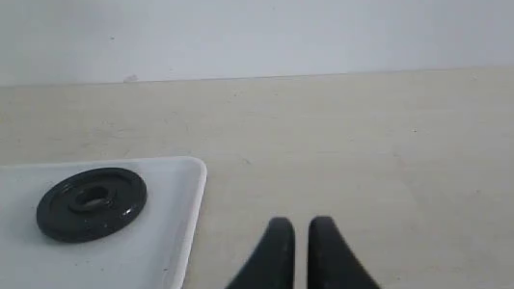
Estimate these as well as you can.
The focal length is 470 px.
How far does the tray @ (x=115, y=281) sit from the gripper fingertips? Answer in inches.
12
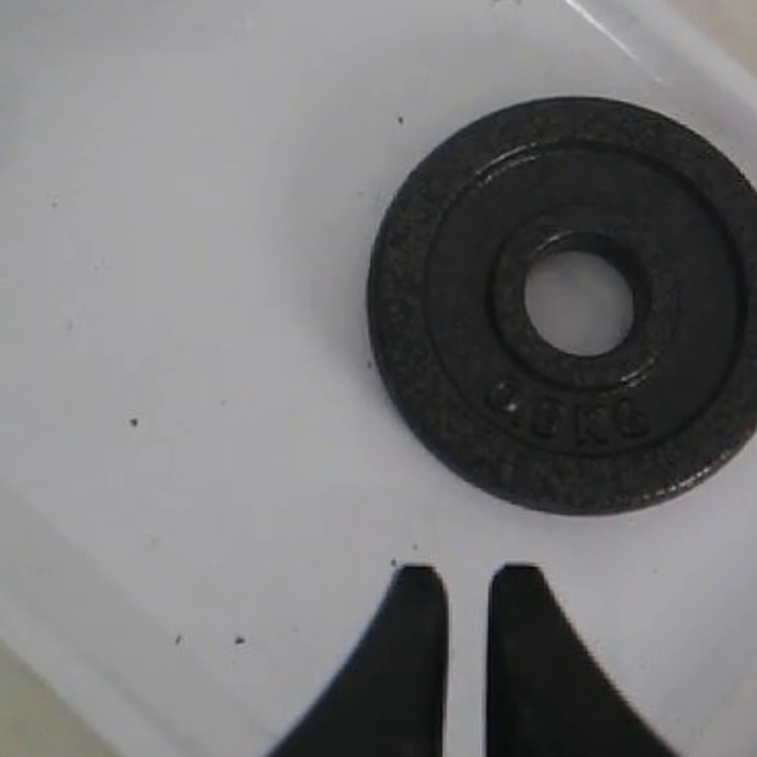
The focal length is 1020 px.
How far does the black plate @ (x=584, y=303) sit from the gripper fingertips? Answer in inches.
5
